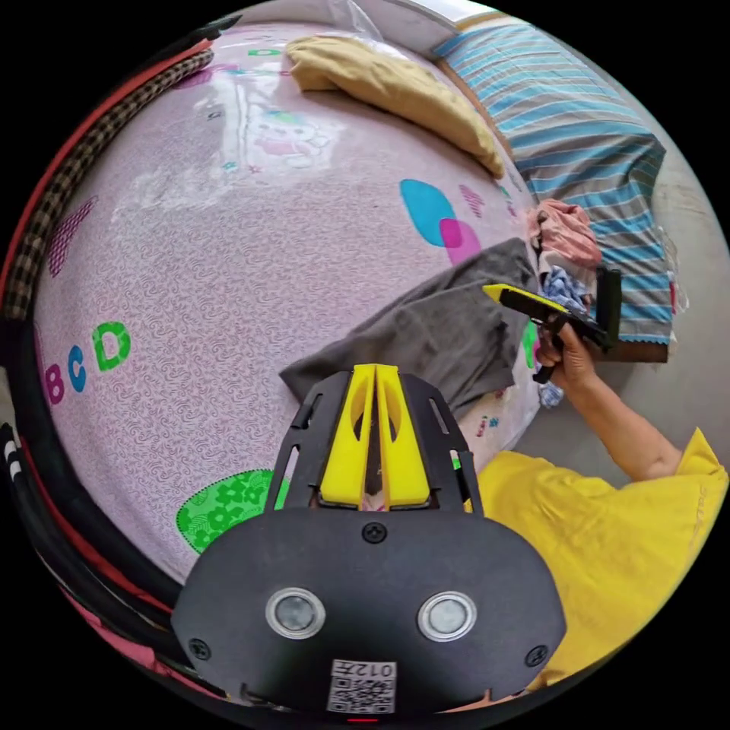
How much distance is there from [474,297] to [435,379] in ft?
0.572

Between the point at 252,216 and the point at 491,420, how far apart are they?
1.650 feet

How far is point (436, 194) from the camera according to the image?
0.300 metres

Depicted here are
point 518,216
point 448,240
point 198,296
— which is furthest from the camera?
point 518,216

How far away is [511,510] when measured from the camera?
0.270m

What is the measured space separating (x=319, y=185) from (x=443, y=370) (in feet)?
0.946

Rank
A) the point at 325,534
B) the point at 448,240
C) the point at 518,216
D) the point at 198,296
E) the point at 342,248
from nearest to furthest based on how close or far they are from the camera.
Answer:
the point at 325,534 < the point at 198,296 < the point at 342,248 < the point at 448,240 < the point at 518,216

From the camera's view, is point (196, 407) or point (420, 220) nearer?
point (196, 407)

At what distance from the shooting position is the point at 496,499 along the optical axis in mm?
308

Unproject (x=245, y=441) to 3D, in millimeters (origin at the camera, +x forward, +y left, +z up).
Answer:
(179, 117, -66)

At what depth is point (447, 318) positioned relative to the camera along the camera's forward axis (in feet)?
0.942

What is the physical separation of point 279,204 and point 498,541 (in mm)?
295

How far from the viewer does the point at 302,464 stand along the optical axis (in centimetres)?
6.9

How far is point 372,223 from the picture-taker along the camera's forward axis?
237mm

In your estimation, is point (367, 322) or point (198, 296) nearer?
point (198, 296)

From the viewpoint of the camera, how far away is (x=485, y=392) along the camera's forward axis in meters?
0.328

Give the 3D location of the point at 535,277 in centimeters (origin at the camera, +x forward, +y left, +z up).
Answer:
(48.2, -49.5, 28.1)

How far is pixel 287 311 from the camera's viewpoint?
0.194m

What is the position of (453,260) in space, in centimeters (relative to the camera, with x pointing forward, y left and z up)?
(31.9, -14.4, 19.0)

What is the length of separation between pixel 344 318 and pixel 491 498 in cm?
40.1

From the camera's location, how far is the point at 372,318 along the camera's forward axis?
24.2 centimetres

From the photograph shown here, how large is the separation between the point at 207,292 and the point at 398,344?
0.666 feet

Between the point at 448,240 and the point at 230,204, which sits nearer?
the point at 230,204
